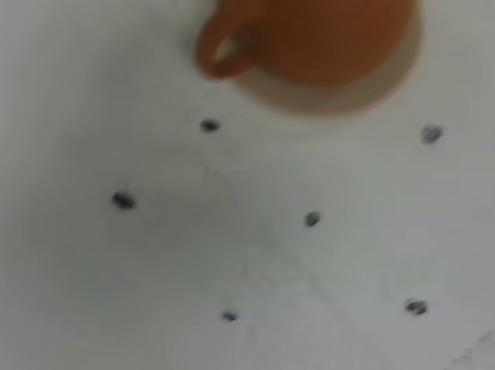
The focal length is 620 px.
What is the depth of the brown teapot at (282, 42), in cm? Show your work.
Real size: about 9.5 cm
Edge pixels: (197, 42), (397, 42)
Apparent size = 397 - 197 = 200 px
Distance from the camera = focal length * real size / apparent size = 620 * 9.5 / 200 = 29.4 cm
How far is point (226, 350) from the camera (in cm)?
30.4
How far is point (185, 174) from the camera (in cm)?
32.5
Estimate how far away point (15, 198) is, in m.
0.324
